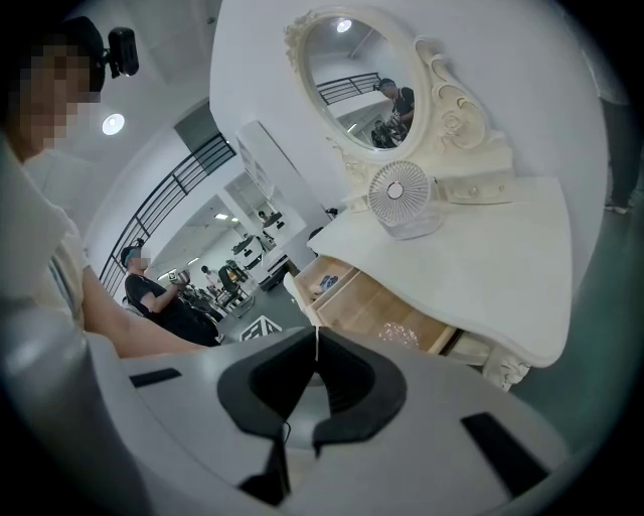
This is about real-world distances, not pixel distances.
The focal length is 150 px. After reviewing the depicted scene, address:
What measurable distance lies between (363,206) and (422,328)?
57.2 centimetres

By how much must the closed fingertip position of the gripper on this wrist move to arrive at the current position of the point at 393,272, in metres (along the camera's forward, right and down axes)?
(0.206, 0.166, -0.015)

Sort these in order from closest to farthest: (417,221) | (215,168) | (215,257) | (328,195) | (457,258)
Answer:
(457,258)
(417,221)
(328,195)
(215,168)
(215,257)

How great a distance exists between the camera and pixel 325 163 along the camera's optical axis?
0.920 metres

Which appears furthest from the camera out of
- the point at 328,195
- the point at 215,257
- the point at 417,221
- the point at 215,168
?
the point at 215,257

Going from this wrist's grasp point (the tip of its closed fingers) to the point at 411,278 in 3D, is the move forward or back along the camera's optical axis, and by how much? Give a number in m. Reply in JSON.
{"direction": "forward", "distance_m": 0.163}

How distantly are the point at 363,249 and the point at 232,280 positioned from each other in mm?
3959

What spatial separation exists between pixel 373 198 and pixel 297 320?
1.715 metres

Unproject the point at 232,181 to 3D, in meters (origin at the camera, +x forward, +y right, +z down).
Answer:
(3.400, -2.283, -1.899)

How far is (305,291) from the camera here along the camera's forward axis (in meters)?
0.688

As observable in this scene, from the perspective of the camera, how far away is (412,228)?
32.7cm

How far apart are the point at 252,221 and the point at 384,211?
3969 millimetres

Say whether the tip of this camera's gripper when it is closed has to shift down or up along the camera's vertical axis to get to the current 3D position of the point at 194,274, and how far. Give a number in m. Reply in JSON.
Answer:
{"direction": "down", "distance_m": 0.525}

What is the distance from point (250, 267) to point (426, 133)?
10.506ft

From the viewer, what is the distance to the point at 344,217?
85.4cm

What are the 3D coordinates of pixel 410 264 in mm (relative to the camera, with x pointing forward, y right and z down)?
(296, 189, 20)

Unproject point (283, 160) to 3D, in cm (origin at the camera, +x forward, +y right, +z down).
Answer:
(133.0, -37.1, -92.6)

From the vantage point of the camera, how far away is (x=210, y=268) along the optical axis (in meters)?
3.837

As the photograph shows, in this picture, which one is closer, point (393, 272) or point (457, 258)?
point (457, 258)

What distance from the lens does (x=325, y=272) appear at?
2.581 feet

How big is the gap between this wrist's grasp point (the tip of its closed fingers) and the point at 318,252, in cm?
60.6

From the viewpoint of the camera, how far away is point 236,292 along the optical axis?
3.338 m

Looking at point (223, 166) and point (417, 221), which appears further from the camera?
point (223, 166)

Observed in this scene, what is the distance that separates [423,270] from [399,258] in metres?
0.072

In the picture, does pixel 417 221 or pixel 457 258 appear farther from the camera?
pixel 417 221

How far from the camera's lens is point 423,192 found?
0.842 feet

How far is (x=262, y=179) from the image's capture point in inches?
66.07
